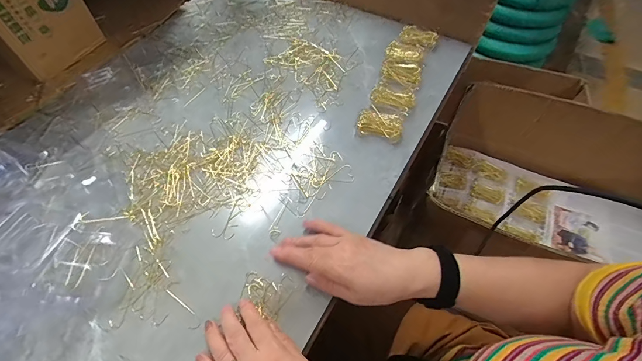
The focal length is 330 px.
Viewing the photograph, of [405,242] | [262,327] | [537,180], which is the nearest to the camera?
[262,327]

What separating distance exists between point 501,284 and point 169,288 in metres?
0.38

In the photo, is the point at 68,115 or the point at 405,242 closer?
the point at 68,115

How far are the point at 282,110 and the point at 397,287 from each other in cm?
34.6

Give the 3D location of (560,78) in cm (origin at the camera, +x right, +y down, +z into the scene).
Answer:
(80.3, -34.2, 110.1)

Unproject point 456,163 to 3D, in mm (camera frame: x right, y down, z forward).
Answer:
(340, -43, 825)

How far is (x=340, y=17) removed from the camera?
737 millimetres

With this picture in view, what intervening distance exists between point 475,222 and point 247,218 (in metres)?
0.36

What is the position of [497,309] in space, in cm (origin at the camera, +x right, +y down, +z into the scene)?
(19.7, 14.4, 36.5)

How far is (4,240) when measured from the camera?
39.3 centimetres

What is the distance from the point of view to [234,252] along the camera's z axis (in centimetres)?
40.9

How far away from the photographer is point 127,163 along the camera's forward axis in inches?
19.13

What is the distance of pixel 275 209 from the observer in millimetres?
443

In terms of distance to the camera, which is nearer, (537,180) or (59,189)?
(59,189)

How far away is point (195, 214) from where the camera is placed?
1.438 feet

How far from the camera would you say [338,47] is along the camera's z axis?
68.2 centimetres

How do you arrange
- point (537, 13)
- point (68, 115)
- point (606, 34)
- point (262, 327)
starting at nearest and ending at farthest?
point (262, 327)
point (68, 115)
point (537, 13)
point (606, 34)

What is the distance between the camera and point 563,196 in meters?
0.74

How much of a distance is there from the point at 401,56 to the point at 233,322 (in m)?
0.54

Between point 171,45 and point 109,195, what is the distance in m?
0.36

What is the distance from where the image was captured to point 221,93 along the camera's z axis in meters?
0.58

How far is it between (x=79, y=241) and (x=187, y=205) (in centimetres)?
13.0

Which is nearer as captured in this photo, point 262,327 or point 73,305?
point 262,327
